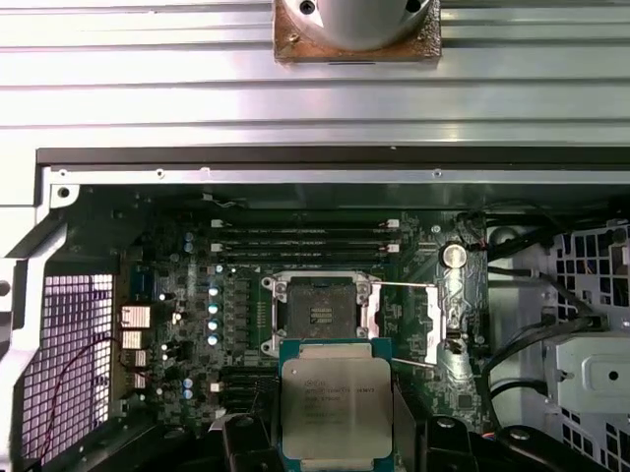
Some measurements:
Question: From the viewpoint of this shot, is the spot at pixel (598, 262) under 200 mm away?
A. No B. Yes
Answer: A.

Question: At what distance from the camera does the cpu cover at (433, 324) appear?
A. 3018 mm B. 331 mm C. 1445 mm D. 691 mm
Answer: B.

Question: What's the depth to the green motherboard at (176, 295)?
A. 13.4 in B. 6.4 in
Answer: A.

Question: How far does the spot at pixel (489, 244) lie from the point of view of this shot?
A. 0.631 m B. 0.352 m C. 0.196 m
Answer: B.

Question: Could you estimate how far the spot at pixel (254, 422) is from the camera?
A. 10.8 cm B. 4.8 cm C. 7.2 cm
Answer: A.

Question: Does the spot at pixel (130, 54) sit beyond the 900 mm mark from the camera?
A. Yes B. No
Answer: B.

